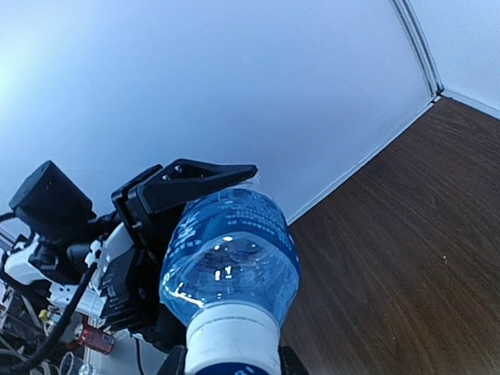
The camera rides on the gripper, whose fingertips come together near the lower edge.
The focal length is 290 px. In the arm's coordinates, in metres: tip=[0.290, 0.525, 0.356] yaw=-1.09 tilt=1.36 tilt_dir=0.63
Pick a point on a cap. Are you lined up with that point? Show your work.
Cap: pixel (233, 372)
Spot straight below the gripper: (233, 361)
Error right in the picture ≈ 0.010 m
Error up in the picture ≈ -0.010 m
Picture right, in the arm's axes = (cos(yaw), sin(yaw)) = (cos(-1.09), sin(-1.09)) = (0.462, -0.887)
Picture up, in the arm's axes = (-sin(yaw), cos(yaw)) = (0.887, 0.462)
Move = error right · picture right + error up · picture up = 0.010 · (0.462, -0.887) + (-0.010) · (0.887, 0.462) = (-0.004, -0.013) m
New position = tip + move = (0.290, 0.525) + (-0.004, -0.013) = (0.286, 0.512) m
Distance to move = √((-0.004)² + (-0.013)²) = 0.014 m
Lined up (within 0.02 m)? 0.014 < 0.02, so yes
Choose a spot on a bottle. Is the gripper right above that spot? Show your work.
Bottle: pixel (230, 275)
Spot straight below the gripper: (233, 361)
Error right in the picture ≈ 0.008 m
Error up in the picture ≈ 0.030 m
Picture right, in the arm's axes = (cos(yaw), sin(yaw)) = (cos(-1.09), sin(-1.09)) = (0.462, -0.887)
Picture up, in the arm's axes = (-sin(yaw), cos(yaw)) = (0.887, 0.462)
Move = error right · picture right + error up · picture up = 0.008 · (0.462, -0.887) + 0.030 · (0.887, 0.462) = (0.030, 0.007) m
New position = tip + move = (0.290, 0.525) + (0.030, 0.007) = (0.320, 0.532) m
Distance to move = √(0.030² + 0.007²) = 0.031 m
Lined up (within 0.02 m)? 0.031 ≥ 0.02, so no
